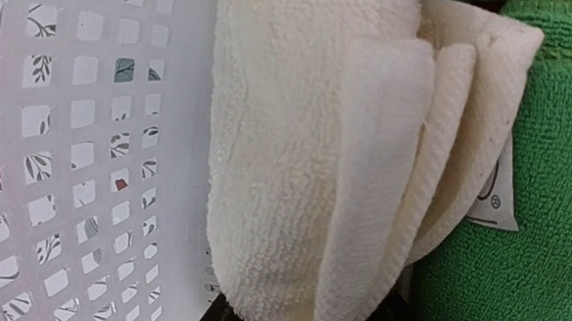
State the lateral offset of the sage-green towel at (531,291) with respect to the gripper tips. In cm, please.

4.7cm to the right.

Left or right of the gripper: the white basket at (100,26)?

Left.

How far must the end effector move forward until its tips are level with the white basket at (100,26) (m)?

0.007m.

